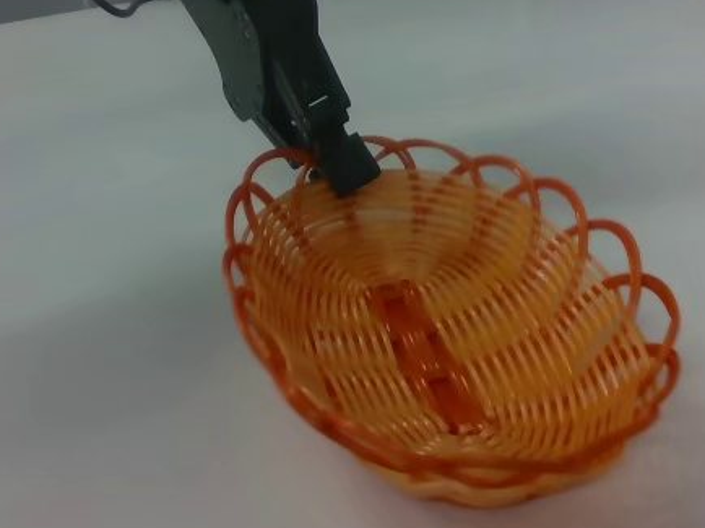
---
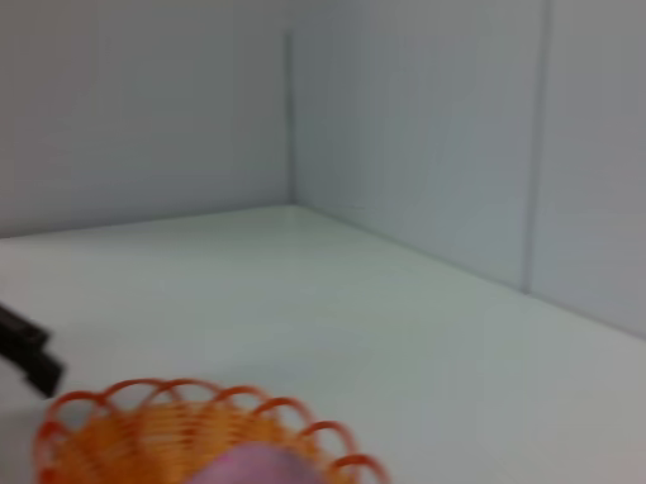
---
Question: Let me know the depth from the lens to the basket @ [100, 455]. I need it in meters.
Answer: Somewhere near 0.346 m.

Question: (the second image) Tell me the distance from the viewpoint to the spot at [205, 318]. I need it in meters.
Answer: Close to 0.567 m.

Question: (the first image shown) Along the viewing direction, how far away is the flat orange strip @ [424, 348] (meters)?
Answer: The camera is 0.325 m from the flat orange strip @ [424, 348].

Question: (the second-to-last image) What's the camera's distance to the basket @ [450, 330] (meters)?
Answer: I'd say 0.331 m.

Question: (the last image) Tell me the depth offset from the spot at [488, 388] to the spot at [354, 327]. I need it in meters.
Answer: My estimate is 0.091 m.

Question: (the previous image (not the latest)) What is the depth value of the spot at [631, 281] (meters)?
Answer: It's about 0.297 m away.

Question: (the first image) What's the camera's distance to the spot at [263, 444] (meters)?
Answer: 0.302 m.

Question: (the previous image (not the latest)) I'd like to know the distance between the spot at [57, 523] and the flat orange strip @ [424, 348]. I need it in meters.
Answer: ~0.124 m

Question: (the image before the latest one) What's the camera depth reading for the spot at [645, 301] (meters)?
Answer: The spot at [645, 301] sits about 0.356 m away.

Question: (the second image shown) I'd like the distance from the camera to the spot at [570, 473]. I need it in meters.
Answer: It's roughly 0.375 m from the lens.

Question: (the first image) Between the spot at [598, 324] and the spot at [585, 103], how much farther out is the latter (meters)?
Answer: Estimated 0.218 m.

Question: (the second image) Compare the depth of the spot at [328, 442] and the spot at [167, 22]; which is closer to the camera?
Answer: The spot at [328, 442] is closer to the camera.

